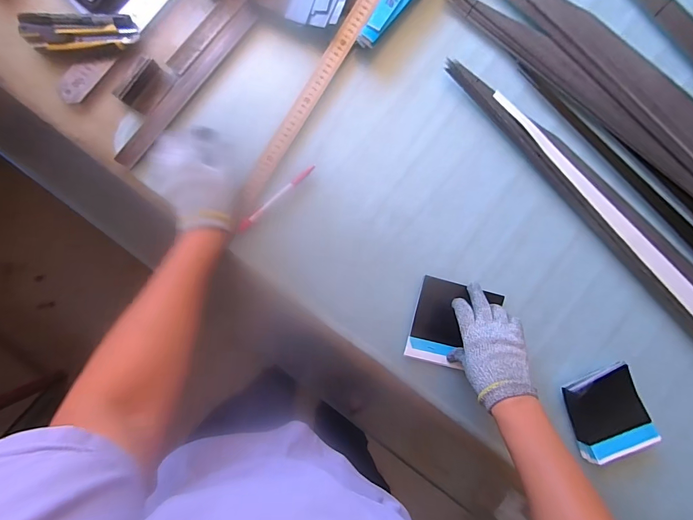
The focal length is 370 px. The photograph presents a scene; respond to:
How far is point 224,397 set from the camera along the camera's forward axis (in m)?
0.552

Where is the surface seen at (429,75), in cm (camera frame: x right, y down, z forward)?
(12.8, -28.5, 57.2)

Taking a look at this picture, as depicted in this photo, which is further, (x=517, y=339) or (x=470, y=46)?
(x=470, y=46)

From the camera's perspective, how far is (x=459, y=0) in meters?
0.569

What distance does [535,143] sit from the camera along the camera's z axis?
22.02 inches

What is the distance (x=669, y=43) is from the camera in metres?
0.615

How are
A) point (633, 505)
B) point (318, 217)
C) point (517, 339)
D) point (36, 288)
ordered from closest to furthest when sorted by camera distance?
point (517, 339) → point (318, 217) → point (633, 505) → point (36, 288)

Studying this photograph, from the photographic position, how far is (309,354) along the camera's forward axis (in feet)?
1.875

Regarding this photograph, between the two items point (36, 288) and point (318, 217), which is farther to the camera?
point (36, 288)

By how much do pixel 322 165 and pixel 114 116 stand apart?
0.305m

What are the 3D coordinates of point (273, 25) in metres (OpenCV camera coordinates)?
(-0.109, -0.349, 0.552)

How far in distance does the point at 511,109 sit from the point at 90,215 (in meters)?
0.630

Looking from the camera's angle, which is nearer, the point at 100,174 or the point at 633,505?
the point at 100,174

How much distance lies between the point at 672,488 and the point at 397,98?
2.636 feet

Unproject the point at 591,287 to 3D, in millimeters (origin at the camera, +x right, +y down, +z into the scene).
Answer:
(392, 44, 594)

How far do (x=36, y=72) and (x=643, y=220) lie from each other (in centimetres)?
93.1

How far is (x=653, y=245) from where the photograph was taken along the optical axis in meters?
0.592

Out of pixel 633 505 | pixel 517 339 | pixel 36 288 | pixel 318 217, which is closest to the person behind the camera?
pixel 517 339

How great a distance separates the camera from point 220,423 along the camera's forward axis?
551mm

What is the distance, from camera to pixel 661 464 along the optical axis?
24.93 inches

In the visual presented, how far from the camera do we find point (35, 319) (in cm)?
128.2

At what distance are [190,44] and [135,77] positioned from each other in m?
0.090

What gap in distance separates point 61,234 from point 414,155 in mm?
1335
